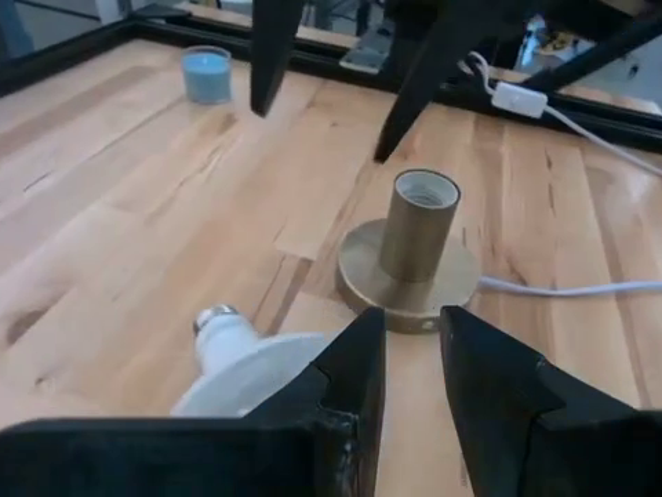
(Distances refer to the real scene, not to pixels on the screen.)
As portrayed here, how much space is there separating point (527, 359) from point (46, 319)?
0.916ft

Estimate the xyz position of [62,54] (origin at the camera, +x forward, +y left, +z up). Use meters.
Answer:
(0.528, 0.299, 0.217)

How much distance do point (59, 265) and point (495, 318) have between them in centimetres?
28.7

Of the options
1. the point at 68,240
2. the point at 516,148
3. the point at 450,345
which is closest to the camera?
the point at 450,345

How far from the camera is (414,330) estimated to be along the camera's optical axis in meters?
0.28

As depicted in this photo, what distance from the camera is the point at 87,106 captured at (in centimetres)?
46.4

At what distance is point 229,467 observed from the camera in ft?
0.12

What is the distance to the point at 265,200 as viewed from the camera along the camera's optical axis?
37.0 centimetres

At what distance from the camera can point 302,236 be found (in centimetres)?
33.9

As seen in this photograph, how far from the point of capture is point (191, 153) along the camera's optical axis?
0.41 m

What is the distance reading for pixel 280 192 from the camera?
38.0 cm

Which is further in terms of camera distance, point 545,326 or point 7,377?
point 545,326

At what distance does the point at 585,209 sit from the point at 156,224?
0.37 meters

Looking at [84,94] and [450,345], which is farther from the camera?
[84,94]

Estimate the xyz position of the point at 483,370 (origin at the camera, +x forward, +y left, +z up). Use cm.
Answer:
(7.2, -2.5, -2.0)

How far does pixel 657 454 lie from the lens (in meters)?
0.04

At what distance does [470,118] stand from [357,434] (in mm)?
517
